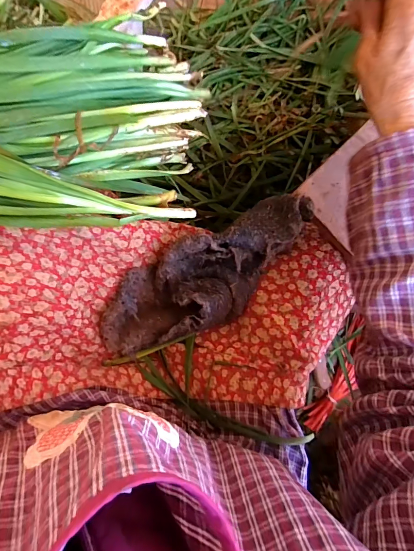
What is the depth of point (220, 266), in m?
0.349
